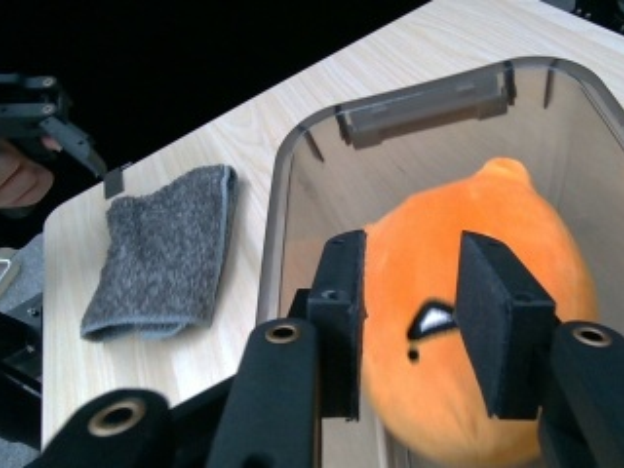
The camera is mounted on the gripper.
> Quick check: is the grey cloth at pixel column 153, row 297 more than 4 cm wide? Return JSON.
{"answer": true}
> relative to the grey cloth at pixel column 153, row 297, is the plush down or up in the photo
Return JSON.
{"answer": "down"}
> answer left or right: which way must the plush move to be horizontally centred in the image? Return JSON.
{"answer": "left"}
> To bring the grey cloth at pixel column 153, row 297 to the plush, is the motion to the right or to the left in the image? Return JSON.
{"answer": "right"}
